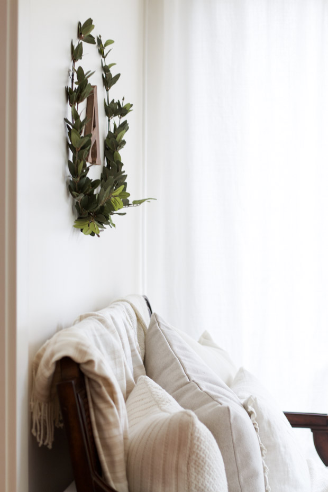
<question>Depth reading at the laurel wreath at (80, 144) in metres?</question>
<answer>Depth: 1.58 m.</answer>
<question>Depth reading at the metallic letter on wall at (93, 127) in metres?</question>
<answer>Estimated at 1.77 m.</answer>
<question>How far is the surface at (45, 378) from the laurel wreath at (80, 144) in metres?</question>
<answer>Close to 0.56 m.</answer>
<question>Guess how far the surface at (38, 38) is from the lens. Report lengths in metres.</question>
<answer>Roughly 1.44 m.</answer>
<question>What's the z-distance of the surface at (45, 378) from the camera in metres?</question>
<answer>Close to 1.31 m.</answer>
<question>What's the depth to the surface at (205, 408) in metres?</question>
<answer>About 1.45 m.</answer>
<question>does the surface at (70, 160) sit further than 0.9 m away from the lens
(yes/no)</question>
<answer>yes</answer>
